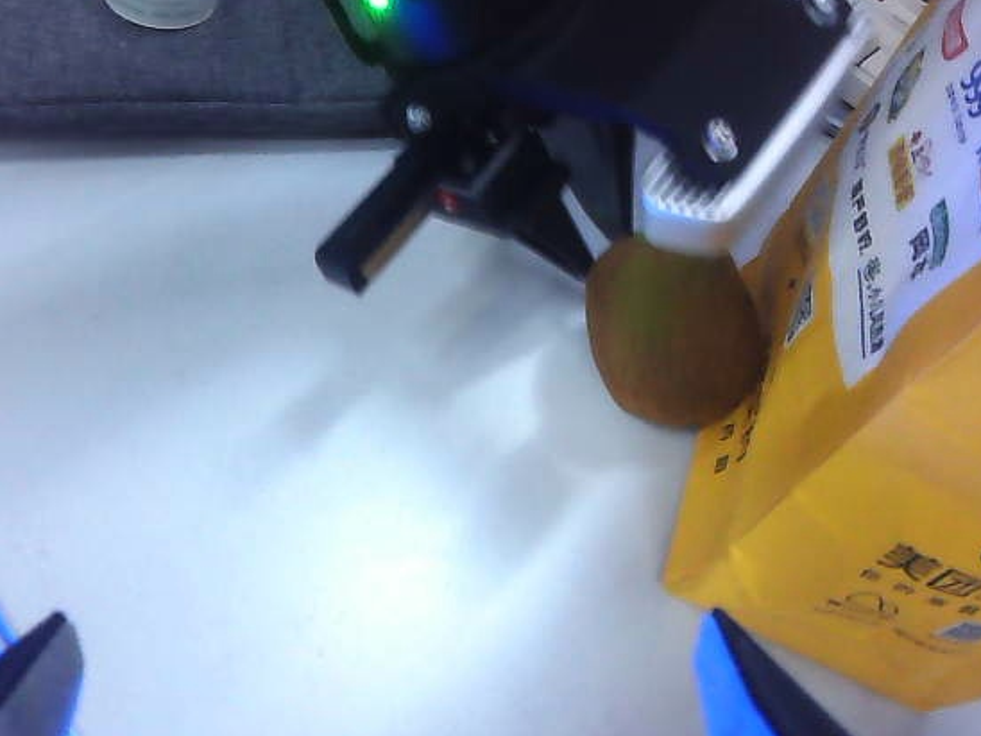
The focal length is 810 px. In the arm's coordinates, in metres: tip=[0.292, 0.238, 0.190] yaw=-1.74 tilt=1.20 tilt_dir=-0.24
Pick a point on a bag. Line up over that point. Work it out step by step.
Bag: at (887, 473)
Where the gripper would land: below the image
Error right in the image ≈ 0.112 m
Error up in the image ≈ 0.054 m
Image right, in the arm's axes = (cos(yaw), sin(yaw)) = (cos(-1.74), sin(-1.74)) = (-0.168, -0.986)
Image up, in the arm's axes = (-sin(yaw), cos(yaw)) = (0.986, -0.168)
Move = error right × image right + error up × image up = 0.112 × (-0.168, -0.986) + 0.054 × (0.986, -0.168) = (0.034, -0.120) m
Goal = tip + move = (0.292, 0.238) + (0.034, -0.120) = (0.326, 0.118) m
Length of the move = √(0.034² + (-0.120)²) = 0.125 m
Lined up already (within 0.02 m)? 0.125 ≥ 0.02, so no
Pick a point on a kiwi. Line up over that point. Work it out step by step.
Kiwi: at (672, 330)
Where the gripper would land: below the image
Error right in the image ≈ 0.092 m
Error up in the image ≈ 0.126 m
Image right, in the arm's axes = (cos(yaw), sin(yaw)) = (cos(-1.74), sin(-1.74)) = (-0.168, -0.986)
Image up, in the arm's axes = (-sin(yaw), cos(yaw)) = (0.986, -0.168)
Move = error right × image right + error up × image up = 0.092 × (-0.168, -0.986) + 0.126 × (0.986, -0.168) = (0.109, -0.112) m
Goal = tip + move = (0.292, 0.238) + (0.109, -0.112) = (0.401, 0.126) m
Length of the move = √(0.109² + (-0.112)²) = 0.156 m
Lined up already (within 0.02 m)? 0.156 ≥ 0.02, so no
